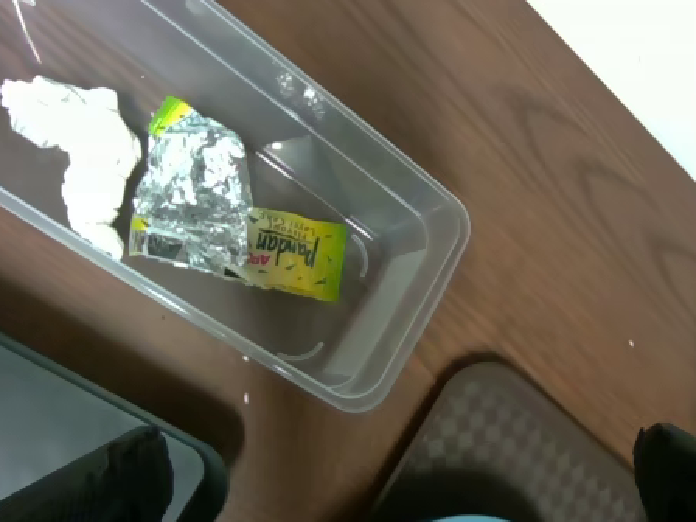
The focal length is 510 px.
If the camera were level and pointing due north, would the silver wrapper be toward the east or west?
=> west
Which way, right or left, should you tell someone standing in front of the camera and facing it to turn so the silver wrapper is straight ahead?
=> right
